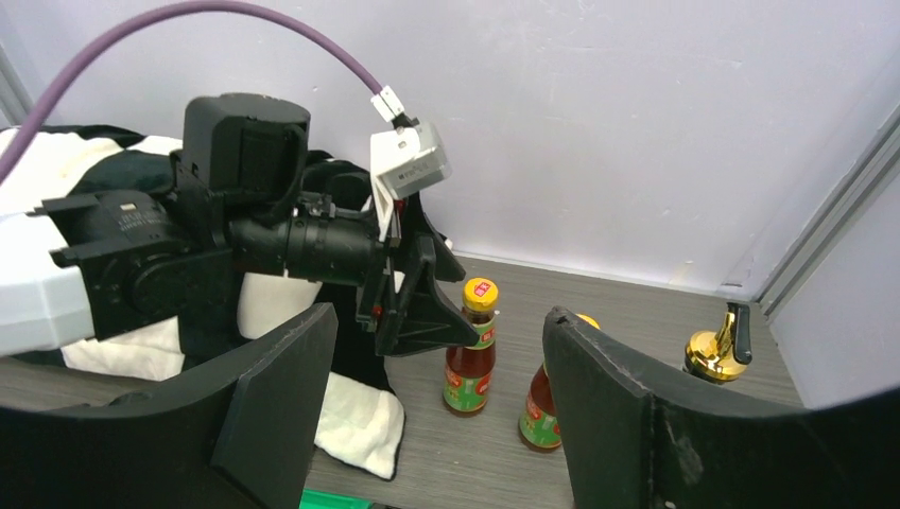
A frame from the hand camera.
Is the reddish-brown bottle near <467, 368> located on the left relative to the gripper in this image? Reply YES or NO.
NO
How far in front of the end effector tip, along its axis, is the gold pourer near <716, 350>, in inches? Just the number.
2.3
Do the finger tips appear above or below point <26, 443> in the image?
above
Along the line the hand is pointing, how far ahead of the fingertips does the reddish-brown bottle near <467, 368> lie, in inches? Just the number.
5.3
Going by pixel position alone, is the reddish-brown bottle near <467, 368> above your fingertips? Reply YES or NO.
NO
